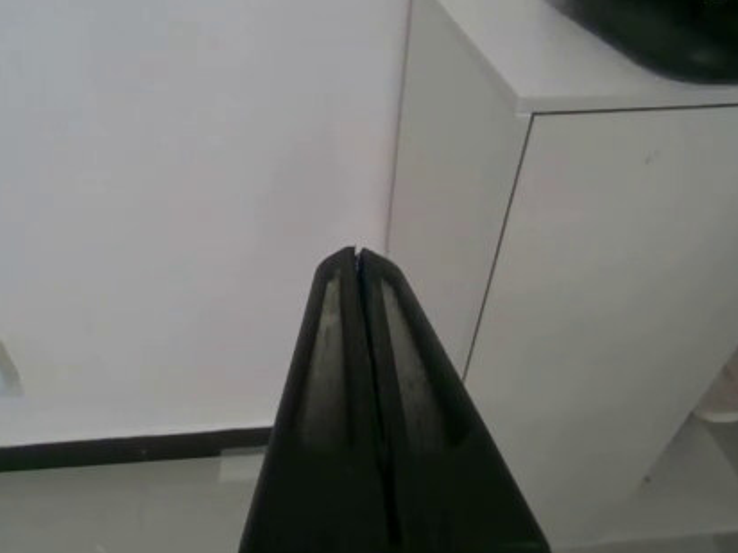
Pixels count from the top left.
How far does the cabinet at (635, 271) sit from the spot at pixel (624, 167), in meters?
0.112 m.
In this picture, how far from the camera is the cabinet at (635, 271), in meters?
0.497 m.
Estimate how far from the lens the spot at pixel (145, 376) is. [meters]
0.937 m.
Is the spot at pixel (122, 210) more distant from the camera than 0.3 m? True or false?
True.
